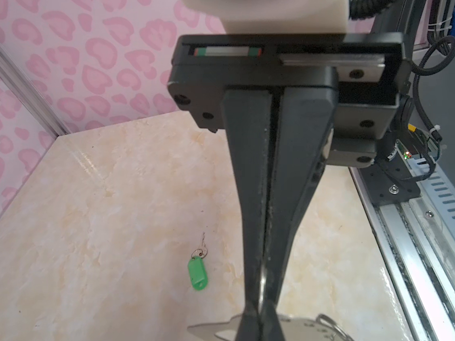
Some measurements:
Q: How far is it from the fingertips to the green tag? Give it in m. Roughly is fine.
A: 0.31 m
